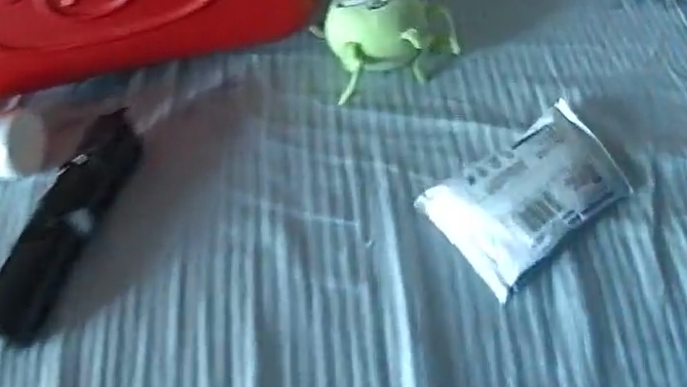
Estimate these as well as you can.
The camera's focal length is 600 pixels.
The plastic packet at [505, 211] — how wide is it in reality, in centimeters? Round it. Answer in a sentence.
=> The width of the plastic packet at [505, 211] is 6cm.
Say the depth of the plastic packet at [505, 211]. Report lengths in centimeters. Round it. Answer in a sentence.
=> From the lens, the plastic packet at [505, 211] is about 32cm away.
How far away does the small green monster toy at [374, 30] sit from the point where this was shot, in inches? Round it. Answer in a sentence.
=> The depth of the small green monster toy at [374, 30] is 14in.
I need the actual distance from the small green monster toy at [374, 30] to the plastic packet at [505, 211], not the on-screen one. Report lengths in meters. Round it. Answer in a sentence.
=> The 3D distance between the small green monster toy at [374, 30] and the plastic packet at [505, 211] comes to 0.14m.
